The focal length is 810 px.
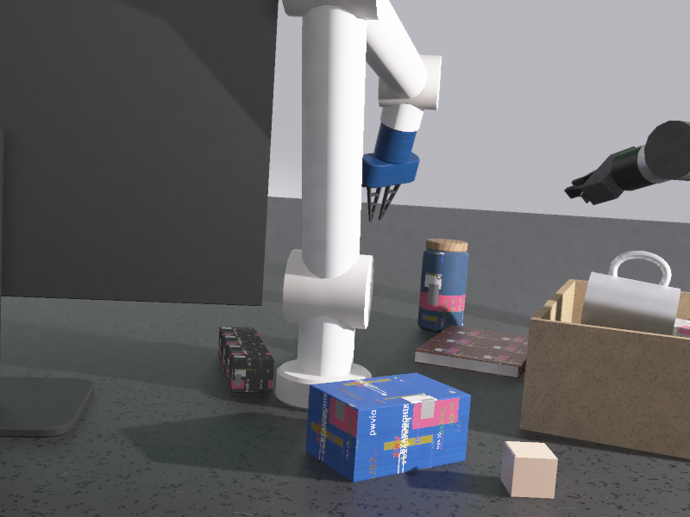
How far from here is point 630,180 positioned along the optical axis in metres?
1.292

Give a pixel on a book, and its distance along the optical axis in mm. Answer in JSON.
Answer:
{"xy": [476, 351], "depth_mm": 1146}

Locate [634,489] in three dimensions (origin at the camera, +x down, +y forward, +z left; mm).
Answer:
(205, 716, -257)

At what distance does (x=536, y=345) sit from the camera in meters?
0.852

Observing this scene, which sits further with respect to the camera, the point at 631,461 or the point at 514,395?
the point at 514,395

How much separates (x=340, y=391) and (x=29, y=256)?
1.113 ft

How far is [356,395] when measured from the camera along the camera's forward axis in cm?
72.5

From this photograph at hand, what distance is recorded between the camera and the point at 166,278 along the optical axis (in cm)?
82.3

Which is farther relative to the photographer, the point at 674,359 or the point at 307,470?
the point at 674,359

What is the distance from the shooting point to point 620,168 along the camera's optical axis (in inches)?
51.16

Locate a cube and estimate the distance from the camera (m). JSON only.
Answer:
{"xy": [529, 470], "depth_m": 0.678}

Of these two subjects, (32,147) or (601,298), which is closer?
(32,147)

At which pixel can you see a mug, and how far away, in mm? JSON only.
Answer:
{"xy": [631, 299], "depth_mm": 953}

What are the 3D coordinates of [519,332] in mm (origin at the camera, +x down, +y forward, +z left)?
(127, 1390, -301)

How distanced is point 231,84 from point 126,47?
0.350 feet

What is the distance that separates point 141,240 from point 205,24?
0.737 feet

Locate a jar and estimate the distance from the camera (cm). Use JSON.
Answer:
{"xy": [442, 284], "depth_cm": 132.3}

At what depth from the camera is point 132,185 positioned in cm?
80.7

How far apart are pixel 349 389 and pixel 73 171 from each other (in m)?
0.346

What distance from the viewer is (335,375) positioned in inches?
35.18

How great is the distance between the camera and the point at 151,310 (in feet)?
4.482
